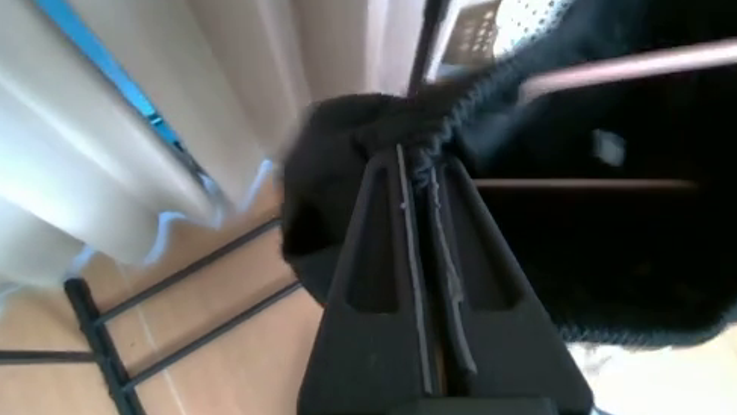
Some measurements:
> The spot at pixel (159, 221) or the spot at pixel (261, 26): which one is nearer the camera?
the spot at pixel (261, 26)
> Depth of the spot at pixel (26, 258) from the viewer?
~40.3 in
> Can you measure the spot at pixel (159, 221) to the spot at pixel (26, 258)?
~10.9 in
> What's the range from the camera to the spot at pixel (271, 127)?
~40.9 in
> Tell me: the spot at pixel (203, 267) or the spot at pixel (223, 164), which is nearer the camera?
the spot at pixel (223, 164)
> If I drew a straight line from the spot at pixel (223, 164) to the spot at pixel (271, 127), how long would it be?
~5.2 in
